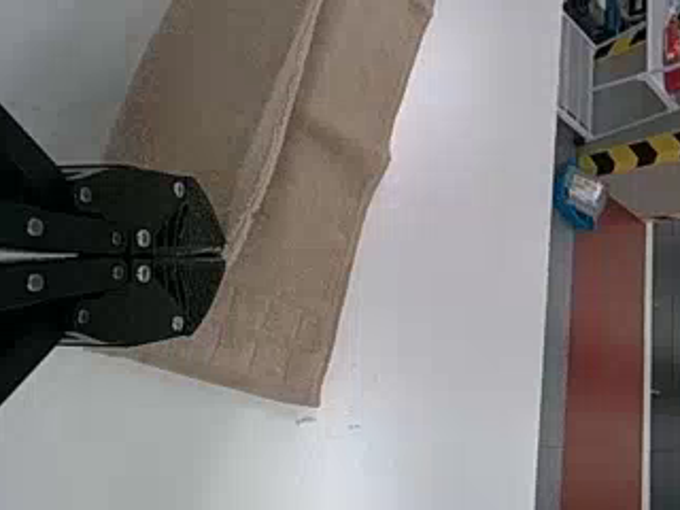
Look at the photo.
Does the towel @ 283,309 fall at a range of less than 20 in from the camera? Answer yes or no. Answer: Yes
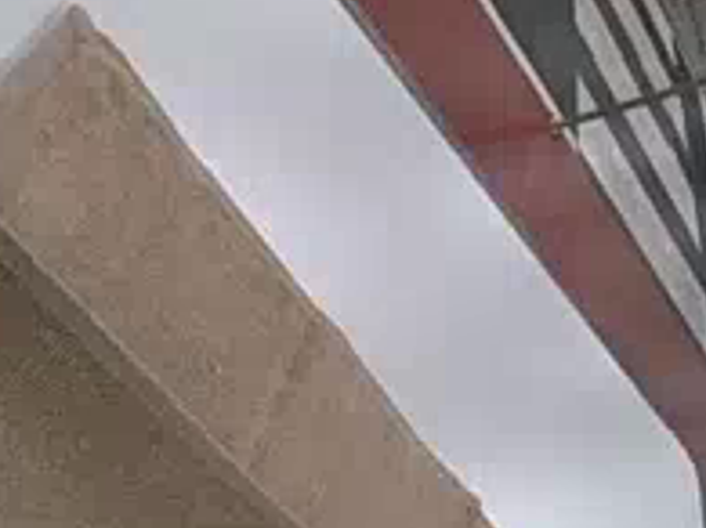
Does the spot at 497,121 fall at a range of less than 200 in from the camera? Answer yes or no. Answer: Yes
